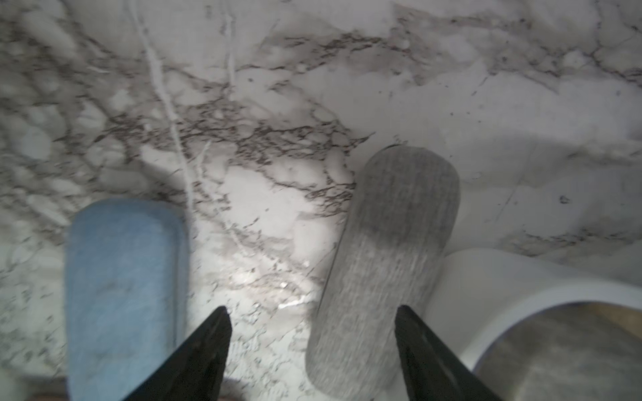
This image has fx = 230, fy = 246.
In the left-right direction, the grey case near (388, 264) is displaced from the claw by 4.1 cm to the right.
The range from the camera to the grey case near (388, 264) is 12.8 cm.
